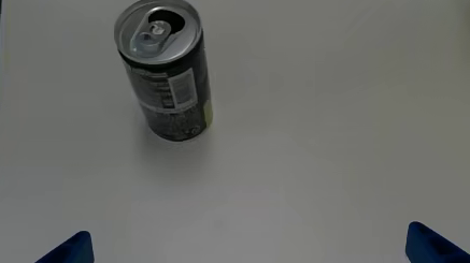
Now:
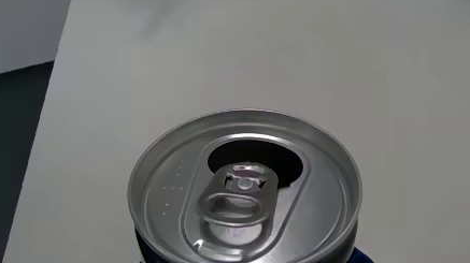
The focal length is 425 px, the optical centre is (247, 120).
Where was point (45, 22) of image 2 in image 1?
out of view
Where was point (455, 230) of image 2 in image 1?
[297, 49]
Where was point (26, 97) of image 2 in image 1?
out of view
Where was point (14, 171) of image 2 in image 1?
out of view
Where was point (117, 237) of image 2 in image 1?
[81, 39]
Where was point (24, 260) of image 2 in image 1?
[15, 49]
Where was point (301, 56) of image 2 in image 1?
out of view
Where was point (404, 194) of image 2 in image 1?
[273, 26]
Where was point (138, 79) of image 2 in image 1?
out of view
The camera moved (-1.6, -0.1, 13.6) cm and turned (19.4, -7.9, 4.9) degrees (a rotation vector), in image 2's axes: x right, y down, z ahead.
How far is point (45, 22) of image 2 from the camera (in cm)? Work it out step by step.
Match in image 1: out of view, so can't triangulate
Depth by eye ≈ 181.8 cm
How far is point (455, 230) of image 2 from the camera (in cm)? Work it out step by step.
Match in image 1: (297, 49)
Lens distortion: small
Without the rotation = (297, 49) rotated by (-19.4, 7.9, -4.9) degrees = (358, 188)
Disparity in x = 358 - 455 = -97 px
Pixels from centre = 358 - 247 = 111 px
Depth = (focal length * move right - pixels from centre * move ahead) / disparity = (425 * (-1.6) - 111 * 13.6) / (-97) = (-680 - 1509.6) / (-97) = -2189.6 / (-97) = 22.6 cm
